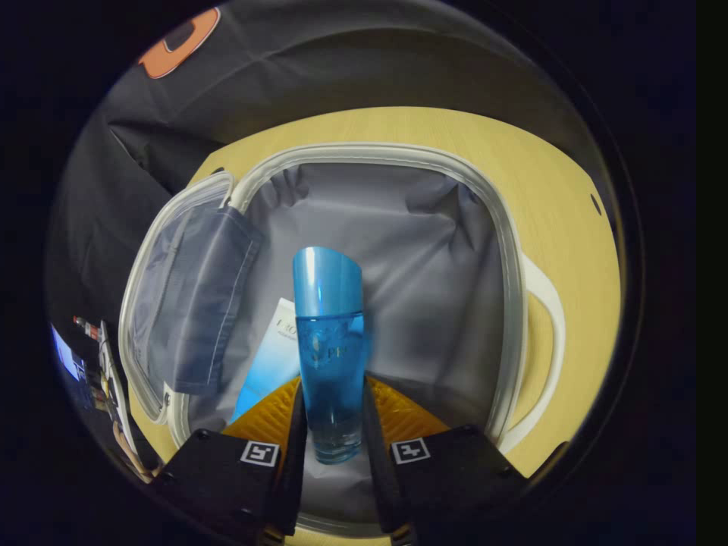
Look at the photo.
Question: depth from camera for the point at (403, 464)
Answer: 6 cm

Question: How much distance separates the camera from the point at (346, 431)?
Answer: 11 cm

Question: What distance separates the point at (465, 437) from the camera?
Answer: 7 cm

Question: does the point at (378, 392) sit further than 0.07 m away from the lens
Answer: Yes

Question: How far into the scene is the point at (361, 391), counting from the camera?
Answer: 12 cm

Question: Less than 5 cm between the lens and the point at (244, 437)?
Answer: No

